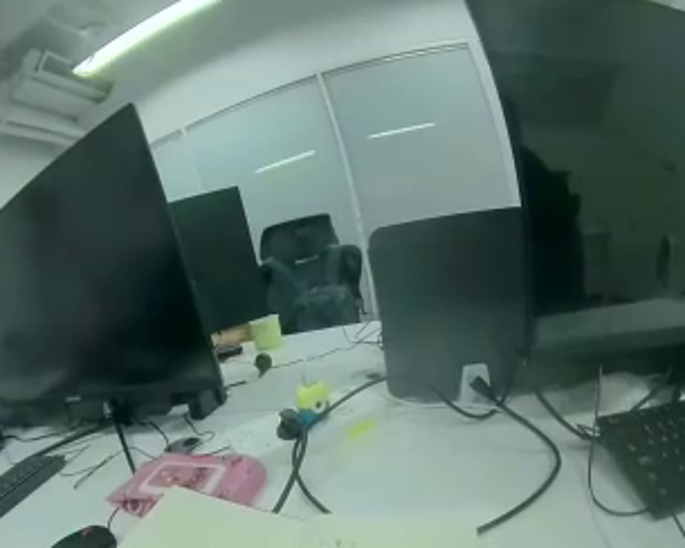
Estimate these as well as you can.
What's the depth of point [174, 207] in this frame?
Answer: 859 millimetres.
What's the depth of point [338, 275] in this frame?
Answer: 1598 millimetres.
What's the depth of point [259, 409] in this frame?
Answer: 565 millimetres.
What's the depth of point [427, 394] in this frame?
Answer: 507 millimetres.
